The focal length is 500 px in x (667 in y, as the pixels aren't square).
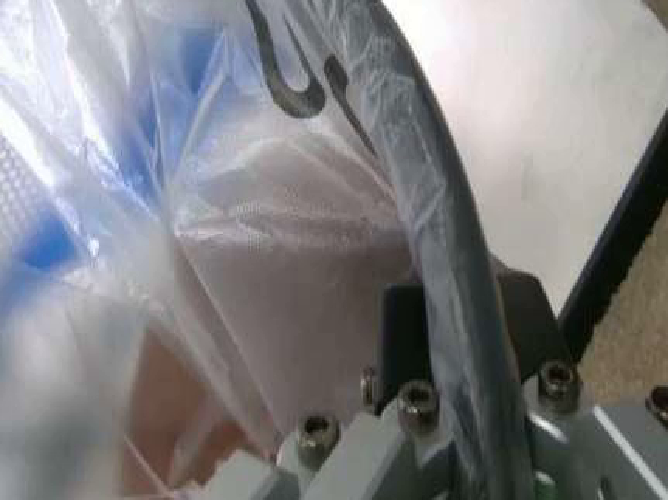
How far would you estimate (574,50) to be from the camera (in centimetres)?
46.6

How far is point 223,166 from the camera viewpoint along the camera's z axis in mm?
169

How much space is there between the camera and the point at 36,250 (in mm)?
189

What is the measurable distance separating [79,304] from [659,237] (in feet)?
1.783

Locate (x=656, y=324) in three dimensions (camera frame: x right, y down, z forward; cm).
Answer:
(32.9, 5.7, 47.5)

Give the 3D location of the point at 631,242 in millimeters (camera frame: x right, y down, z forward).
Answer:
(327, -7, 516)

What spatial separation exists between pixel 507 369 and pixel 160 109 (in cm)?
12.5

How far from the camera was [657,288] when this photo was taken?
486mm

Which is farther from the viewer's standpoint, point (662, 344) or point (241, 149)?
point (662, 344)

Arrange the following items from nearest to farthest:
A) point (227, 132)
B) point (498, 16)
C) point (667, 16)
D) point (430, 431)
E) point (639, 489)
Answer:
1. point (639, 489)
2. point (430, 431)
3. point (227, 132)
4. point (498, 16)
5. point (667, 16)

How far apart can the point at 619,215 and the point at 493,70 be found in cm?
19.3

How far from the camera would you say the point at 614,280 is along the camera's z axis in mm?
523

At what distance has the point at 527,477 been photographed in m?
0.083

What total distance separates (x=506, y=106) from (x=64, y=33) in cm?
40.0

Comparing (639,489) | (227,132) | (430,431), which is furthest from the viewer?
(227,132)

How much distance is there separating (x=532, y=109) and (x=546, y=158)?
0.137ft

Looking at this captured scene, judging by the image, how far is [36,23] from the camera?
0.504ft

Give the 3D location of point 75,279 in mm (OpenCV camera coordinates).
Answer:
(-91, 8, 190)

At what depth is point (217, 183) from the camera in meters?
0.171

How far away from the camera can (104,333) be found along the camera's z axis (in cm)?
19.2

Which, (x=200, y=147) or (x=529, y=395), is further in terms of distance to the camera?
(x=200, y=147)

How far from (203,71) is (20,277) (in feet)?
0.304

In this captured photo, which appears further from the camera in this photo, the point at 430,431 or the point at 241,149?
the point at 241,149
